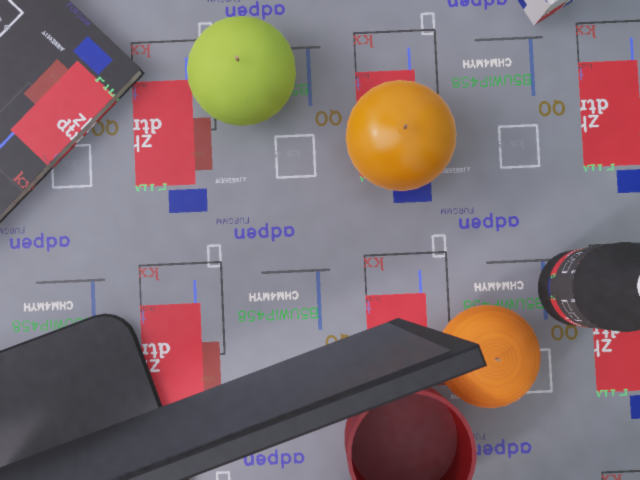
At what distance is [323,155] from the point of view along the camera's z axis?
842mm

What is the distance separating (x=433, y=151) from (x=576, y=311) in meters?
0.15

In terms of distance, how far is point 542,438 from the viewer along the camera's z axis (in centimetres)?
83.1

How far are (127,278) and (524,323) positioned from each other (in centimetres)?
31.2

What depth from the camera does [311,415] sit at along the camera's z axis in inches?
14.07

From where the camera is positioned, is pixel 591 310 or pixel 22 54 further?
pixel 22 54

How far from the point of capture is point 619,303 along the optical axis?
66.4 centimetres

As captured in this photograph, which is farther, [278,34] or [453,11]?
[453,11]

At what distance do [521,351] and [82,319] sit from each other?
34.3cm

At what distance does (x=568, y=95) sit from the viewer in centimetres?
84.5

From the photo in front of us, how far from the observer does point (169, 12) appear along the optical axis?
848 millimetres

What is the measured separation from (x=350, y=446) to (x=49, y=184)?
320mm

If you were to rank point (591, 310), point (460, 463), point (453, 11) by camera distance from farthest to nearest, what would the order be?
point (453, 11)
point (460, 463)
point (591, 310)

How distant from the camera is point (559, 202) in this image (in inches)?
33.09

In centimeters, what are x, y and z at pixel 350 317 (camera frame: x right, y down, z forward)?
(2.4, 6.2, 83.6)

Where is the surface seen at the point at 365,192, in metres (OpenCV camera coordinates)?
(0.036, -0.038, 0.841)

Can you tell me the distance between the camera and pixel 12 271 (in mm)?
838

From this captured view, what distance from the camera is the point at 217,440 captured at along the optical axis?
1.196 ft

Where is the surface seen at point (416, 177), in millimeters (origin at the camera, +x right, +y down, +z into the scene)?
(72, -46, 781)

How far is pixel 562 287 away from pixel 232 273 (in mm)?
258

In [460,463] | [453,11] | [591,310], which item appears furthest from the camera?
[453,11]

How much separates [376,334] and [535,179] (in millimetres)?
279

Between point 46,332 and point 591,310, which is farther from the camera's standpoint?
point 46,332
